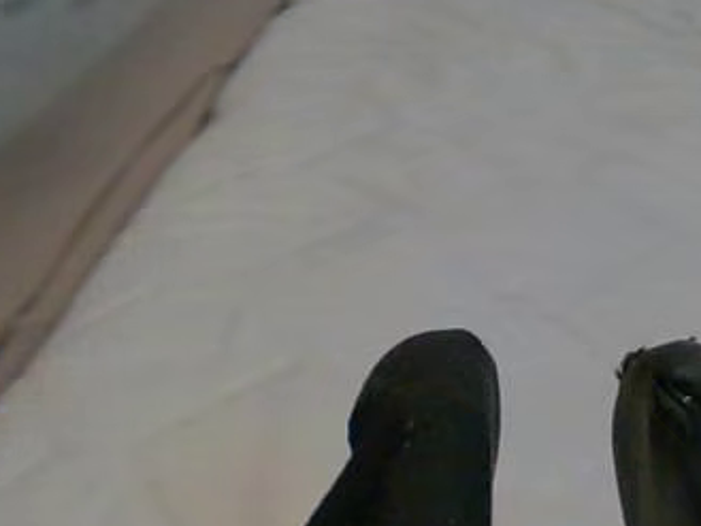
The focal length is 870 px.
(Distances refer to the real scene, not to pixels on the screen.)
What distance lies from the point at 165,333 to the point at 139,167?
0.610 ft

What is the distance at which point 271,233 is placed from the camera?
53.2 centimetres

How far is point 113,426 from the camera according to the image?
0.411 metres

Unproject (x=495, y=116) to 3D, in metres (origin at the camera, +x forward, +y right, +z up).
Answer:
(0.620, 0.103, 0.104)

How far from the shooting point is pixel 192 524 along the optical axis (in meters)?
0.354

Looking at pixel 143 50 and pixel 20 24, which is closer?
pixel 20 24

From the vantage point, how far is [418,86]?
2.238 ft

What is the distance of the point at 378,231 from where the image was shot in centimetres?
51.6

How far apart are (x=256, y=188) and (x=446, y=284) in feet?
0.563

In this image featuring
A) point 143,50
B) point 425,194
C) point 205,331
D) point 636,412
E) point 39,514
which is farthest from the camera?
point 143,50

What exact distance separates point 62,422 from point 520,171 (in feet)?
0.987

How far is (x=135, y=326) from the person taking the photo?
1.561ft

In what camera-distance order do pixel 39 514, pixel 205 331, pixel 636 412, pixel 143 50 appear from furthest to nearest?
pixel 143 50, pixel 205 331, pixel 39 514, pixel 636 412

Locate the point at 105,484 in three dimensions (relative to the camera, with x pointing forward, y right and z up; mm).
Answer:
(382, -102, -94)

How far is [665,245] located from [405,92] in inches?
10.88

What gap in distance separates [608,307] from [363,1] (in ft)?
1.721

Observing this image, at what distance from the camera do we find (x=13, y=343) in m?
0.473

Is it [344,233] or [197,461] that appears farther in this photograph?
[344,233]

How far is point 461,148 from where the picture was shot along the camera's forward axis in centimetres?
58.7

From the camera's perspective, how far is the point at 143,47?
2.260ft

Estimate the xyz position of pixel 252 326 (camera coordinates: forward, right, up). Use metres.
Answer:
(0.459, -0.049, -0.033)

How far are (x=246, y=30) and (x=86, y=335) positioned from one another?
41.7 centimetres

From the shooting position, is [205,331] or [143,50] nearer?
[205,331]
